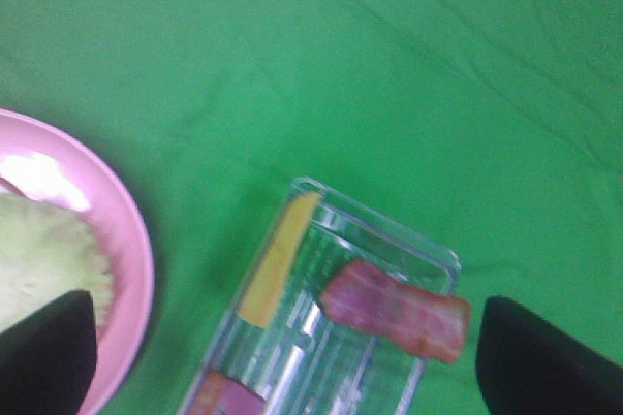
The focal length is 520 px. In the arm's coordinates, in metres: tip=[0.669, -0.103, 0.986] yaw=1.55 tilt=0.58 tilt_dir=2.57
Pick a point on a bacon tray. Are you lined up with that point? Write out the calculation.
Bacon tray: at (375, 236)
Going straight down, the gripper lands at: (168, 284)
Error right in the image ~ 0.139 m
Error up in the image ~ 0.033 m
Image right, in the arm's axes = (cos(yaw), sin(yaw)) = (cos(1.55), sin(1.55)) = (0.021, 1.000)
Image up, in the arm's axes = (-sin(yaw), cos(yaw)) = (-1.000, 0.021)
Move = error right * image right + error up * image up = 0.139 * (0.021, 1.000) + 0.033 * (-1.000, 0.021) = (-0.030, 0.140) m
Target = tip + move = (0.669, -0.103) + (-0.030, 0.140) = (0.639, 0.037) m
Length of the move = sqrt((-0.030)**2 + 0.140**2) = 0.143 m
Lined up (within 0.02 m)? 0.143 >= 0.02, so no
